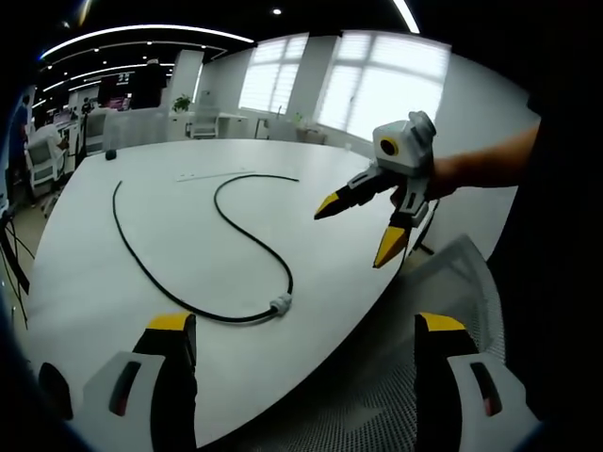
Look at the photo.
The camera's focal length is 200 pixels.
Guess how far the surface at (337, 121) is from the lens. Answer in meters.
Looks like 2.570 meters.
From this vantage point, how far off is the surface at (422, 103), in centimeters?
That's 172.1 centimeters.
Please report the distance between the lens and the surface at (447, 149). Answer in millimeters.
I'd estimate 1693 millimeters.
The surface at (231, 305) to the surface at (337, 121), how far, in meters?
~2.906 meters
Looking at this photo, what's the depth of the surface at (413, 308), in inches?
Its depth is about 10.5 inches.
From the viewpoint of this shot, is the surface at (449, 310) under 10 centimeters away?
No.
